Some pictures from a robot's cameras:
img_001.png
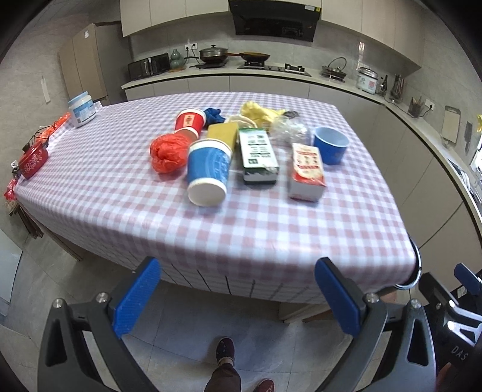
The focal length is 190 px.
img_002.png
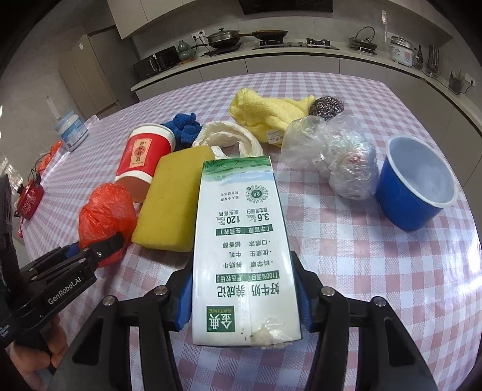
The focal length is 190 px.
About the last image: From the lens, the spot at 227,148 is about 22.0 cm away.
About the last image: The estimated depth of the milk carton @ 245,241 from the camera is 9.6 cm.
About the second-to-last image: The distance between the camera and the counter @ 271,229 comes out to 23.5 cm.
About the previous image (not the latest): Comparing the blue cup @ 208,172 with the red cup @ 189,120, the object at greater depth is the red cup.
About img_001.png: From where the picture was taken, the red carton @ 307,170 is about 26.4 cm away.
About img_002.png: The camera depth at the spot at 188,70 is 134.6 cm.
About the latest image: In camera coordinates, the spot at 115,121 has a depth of 50.5 cm.
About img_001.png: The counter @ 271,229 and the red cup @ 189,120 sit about 27.6 cm from each other.
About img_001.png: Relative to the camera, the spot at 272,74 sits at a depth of 138.9 cm.
